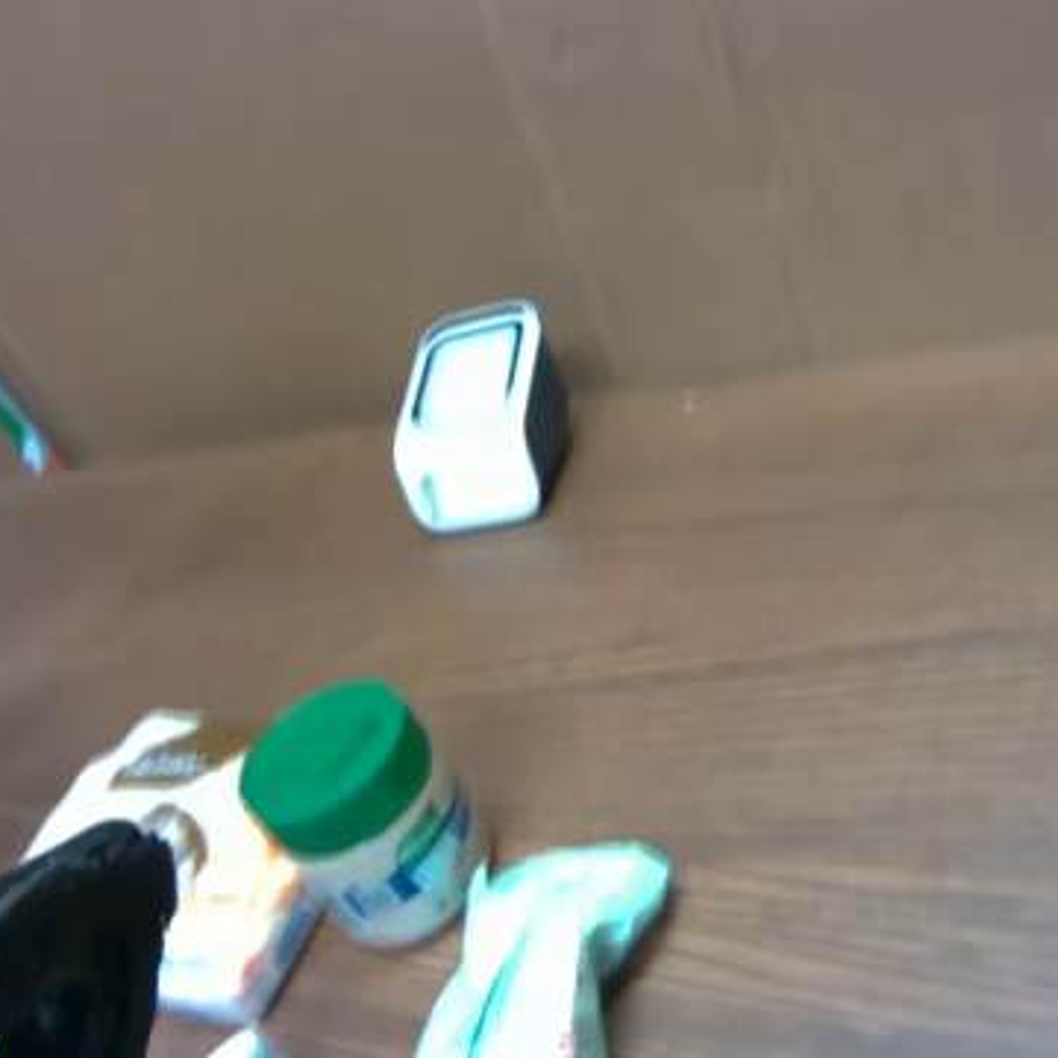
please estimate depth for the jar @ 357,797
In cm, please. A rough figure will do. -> 32 centimeters
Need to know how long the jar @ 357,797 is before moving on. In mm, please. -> 99 millimeters
